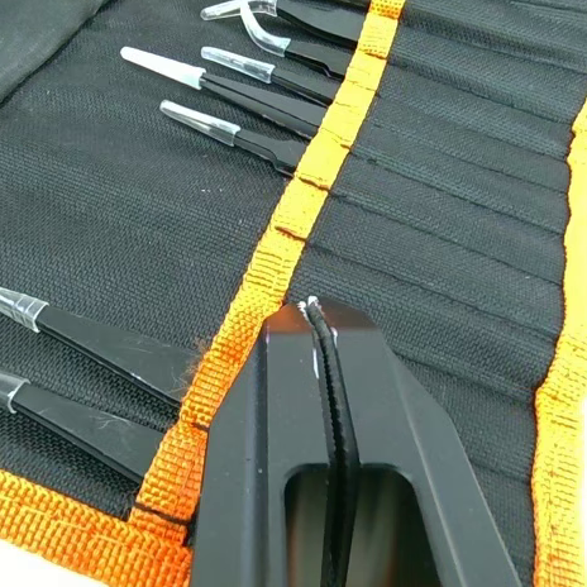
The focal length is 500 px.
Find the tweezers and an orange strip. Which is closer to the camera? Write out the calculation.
Tweezers: pixel (338, 25), depth ~ 15.2 cm
Orange strip: pixel (582, 339), depth ~ 10.4 cm
Comparison: 10.4 < 15.2
Closer to the camera: orange strip
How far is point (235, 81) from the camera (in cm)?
14.0
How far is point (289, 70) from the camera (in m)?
0.146
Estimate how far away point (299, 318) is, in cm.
8.8
